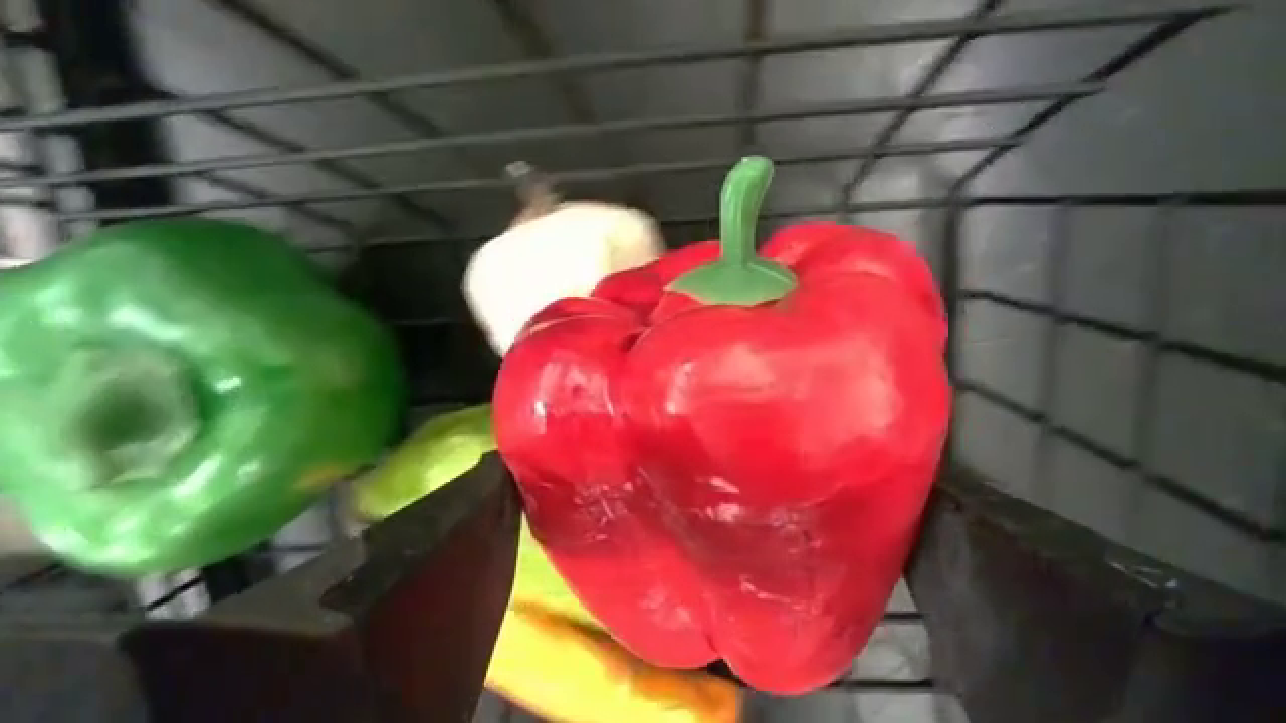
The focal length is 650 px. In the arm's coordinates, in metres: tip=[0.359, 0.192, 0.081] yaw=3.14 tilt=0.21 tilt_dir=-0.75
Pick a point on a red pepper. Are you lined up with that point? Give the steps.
Red pepper: pixel (726, 442)
Where the gripper would land: (709, 481)
Offset right in the picture ≈ 0.004 m
Offset up in the picture ≈ 0.017 m
Picture right, in the arm's axes = (cos(yaw), sin(yaw)) = (cos(3.14), sin(3.14)) = (-1.000, 0.002)
Picture up, in the arm's axes = (-sin(yaw), cos(yaw)) = (-0.002, -1.000)
Move = offset right × picture right + offset up × picture up = 0.004 × (-1.000, 0.002) + 0.017 × (-0.002, -1.000) = (-0.004, -0.017) m
Goal = tip + move = (0.359, 0.192) + (-0.004, -0.017) = (0.355, 0.175) m
Length of the move = √((-0.004)² + (-0.017)²) = 0.017 m
Lined up (within 0.02 m)? 0.017 < 0.02, so yes
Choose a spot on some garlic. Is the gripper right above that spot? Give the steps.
Garlic: pixel (553, 254)
Where the gripper would land: (709, 481)
Offset right in the picture ≈ -0.038 m
Offset up in the picture ≈ 0.037 m
Picture right, in the arm's axes = (cos(yaw), sin(yaw)) = (cos(3.14), sin(3.14)) = (-1.000, 0.002)
Picture up, in the arm's axes = (-sin(yaw), cos(yaw)) = (-0.002, -1.000)
Move = offset right × picture right + offset up × picture up = -0.038 × (-1.000, 0.002) + 0.037 × (-0.002, -1.000) = (0.038, -0.037) m
Goal = tip + move = (0.359, 0.192) + (0.038, -0.037) = (0.397, 0.155) m
Length of the move = √(0.038² + (-0.037)²) = 0.053 m
Lined up (within 0.02 m)? 0.053 ≥ 0.02, so no
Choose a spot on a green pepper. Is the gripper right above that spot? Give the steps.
Green pepper: pixel (163, 382)
Where the gripper would land: (709, 481)
Offset right in the picture ≈ -0.106 m
Offset up in the picture ≈ 0.014 m
Picture right, in the arm's axes = (cos(yaw), sin(yaw)) = (cos(3.14), sin(3.14)) = (-1.000, 0.002)
Picture up, in the arm's axes = (-sin(yaw), cos(yaw)) = (-0.002, -1.000)
Move = offset right × picture right + offset up × picture up = -0.106 × (-1.000, 0.002) + 0.014 × (-0.002, -1.000) = (0.106, -0.014) m
Goal = tip + move = (0.359, 0.192) + (0.106, -0.014) = (0.465, 0.178) m
Length of the move = √(0.106² + (-0.014)²) = 0.107 m
Lined up (within 0.02 m)? 0.107 ≥ 0.02, so no
